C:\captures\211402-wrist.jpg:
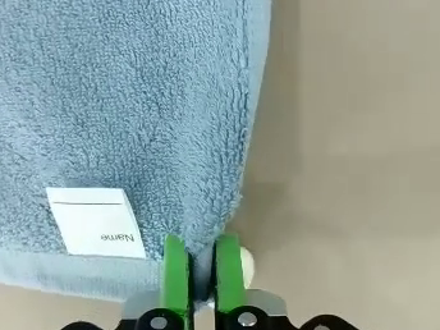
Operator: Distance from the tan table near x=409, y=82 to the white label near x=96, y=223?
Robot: It comes to 5 in.
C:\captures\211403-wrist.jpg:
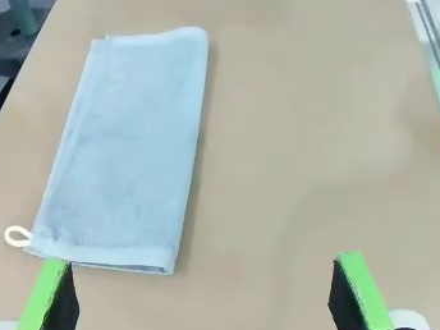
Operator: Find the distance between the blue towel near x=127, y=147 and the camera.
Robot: Around 22 in.
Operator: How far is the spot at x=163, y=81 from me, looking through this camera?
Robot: It's about 24 in away.
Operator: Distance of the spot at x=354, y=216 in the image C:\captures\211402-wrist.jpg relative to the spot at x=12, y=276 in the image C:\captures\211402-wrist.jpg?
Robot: 6 in or so.
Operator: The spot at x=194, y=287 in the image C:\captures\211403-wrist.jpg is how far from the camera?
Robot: I'd say 18 in.
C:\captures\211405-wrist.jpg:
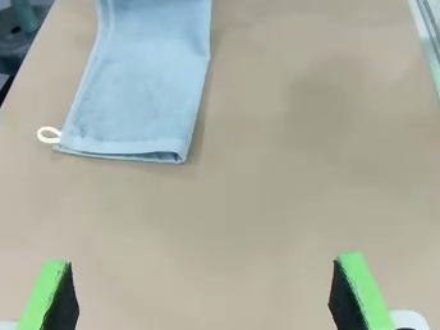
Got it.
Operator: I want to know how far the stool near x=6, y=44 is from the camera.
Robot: 54 in from the camera.
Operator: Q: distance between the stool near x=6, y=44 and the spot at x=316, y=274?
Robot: Approximately 52 in.
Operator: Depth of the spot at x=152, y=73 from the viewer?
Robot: About 24 in.
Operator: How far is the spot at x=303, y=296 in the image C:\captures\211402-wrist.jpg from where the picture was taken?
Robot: I'd say 8 in.
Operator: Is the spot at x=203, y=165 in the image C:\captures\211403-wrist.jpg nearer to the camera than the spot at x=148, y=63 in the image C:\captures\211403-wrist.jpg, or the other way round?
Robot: The spot at x=203, y=165 in the image C:\captures\211403-wrist.jpg.
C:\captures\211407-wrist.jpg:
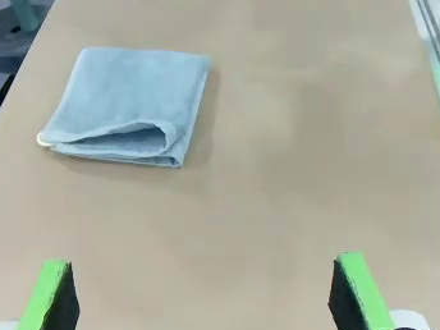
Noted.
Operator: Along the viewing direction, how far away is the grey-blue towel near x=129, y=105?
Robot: It's 23 in away.
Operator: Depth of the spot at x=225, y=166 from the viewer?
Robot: Depth: 21 in.
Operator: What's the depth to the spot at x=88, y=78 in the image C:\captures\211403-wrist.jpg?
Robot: Around 24 in.
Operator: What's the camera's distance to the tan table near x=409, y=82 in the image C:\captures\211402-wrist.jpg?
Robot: 6 in.
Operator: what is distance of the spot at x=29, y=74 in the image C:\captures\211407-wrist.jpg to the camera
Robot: Its depth is about 25 in.
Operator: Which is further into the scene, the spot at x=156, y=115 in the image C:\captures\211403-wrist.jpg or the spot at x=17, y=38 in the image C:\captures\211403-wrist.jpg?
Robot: The more distant is the spot at x=17, y=38 in the image C:\captures\211403-wrist.jpg.
